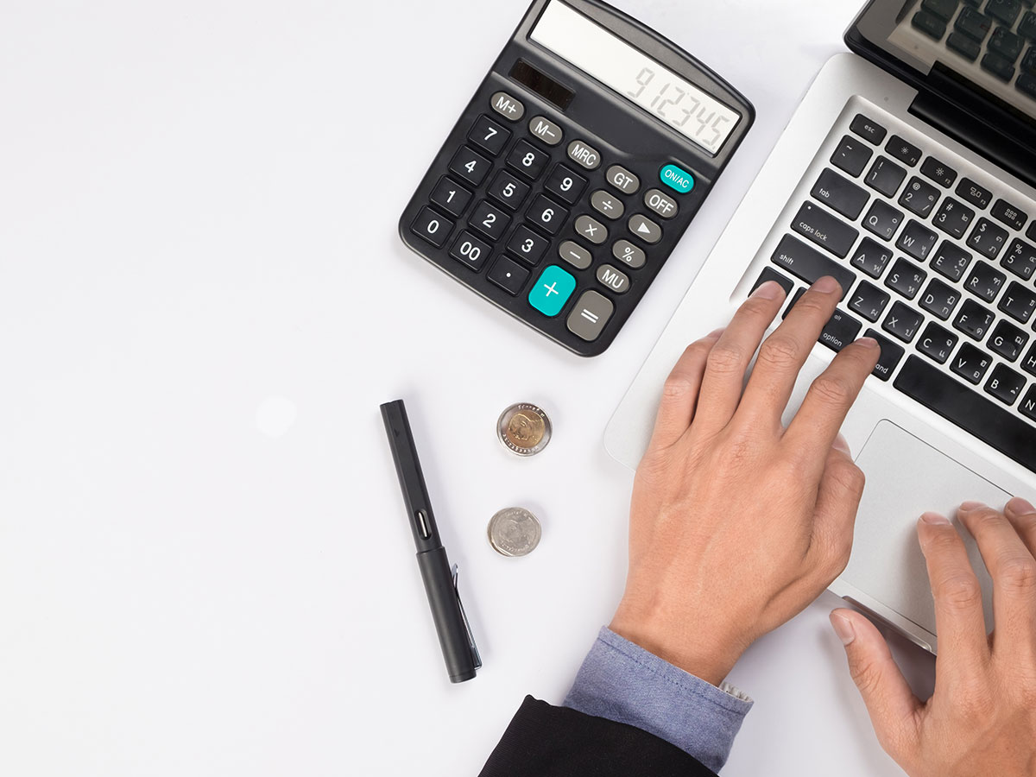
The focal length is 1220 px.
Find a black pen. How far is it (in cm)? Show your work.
Pixel: (431, 551)
Edges: (389, 402), (466, 678)
Size in the image = √((466 − 389)² + (678 − 402)²) = 287 px
Actual size ≈ 13.9 cm
Distance = focal length × actual size / size in the image = 1220 × 13.9 / 287 = 59.1 cm
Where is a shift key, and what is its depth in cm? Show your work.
Pixel: (810, 263)
Edges: (777, 248), (851, 283)
Size in the image = √((851 − 777)² + (283 − 248)²) = 82 px
Actual size ≈ 3.9 cm
Distance = focal length × actual size / size in the image = 1220 × 3.9 / 82 = 58.0 cm
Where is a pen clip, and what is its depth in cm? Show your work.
Pixel: (466, 622)
Edges: (452, 565), (478, 668)
Size in the image = √((478 − 452)² + (668 − 565)²) = 106 px
Actual size ≈ 5.2 cm
Distance = focal length × actual size / size in the image = 1220 × 5.2 / 106 = 59.8 cm
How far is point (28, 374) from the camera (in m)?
0.618
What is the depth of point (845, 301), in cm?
58.5
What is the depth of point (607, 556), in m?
0.614
